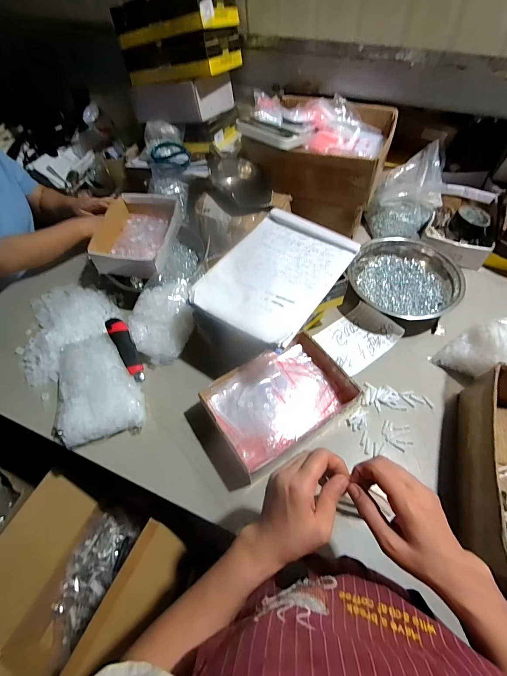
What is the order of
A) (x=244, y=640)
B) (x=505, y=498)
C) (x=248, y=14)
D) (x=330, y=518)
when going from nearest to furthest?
(x=244, y=640), (x=330, y=518), (x=505, y=498), (x=248, y=14)

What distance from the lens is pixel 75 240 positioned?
87.2cm

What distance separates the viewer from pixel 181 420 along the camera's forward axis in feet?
2.087

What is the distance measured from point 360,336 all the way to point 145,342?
0.470 m

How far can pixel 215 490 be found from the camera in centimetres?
56.5

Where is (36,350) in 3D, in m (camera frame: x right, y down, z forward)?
(-0.485, 0.029, 0.724)

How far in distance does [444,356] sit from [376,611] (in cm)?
51.5

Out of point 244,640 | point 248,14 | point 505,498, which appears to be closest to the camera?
point 244,640

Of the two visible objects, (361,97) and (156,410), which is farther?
(361,97)

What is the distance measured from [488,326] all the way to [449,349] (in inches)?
3.13

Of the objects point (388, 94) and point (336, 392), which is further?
point (388, 94)

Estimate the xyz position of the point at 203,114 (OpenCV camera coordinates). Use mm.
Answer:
(-130, -579, 837)

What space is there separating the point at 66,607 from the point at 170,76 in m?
1.216

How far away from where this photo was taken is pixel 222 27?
2.439ft

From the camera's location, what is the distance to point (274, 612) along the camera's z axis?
289mm

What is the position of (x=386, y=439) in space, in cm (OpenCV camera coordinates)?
(24.8, 19.0, 60.6)

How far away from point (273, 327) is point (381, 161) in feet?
1.804

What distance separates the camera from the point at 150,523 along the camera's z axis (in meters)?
0.607

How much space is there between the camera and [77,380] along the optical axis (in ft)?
2.160

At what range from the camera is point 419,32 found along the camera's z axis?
69.4 cm

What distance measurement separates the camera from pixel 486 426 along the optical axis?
0.506 metres

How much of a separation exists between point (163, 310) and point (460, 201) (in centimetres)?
88.1

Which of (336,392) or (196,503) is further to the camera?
(336,392)
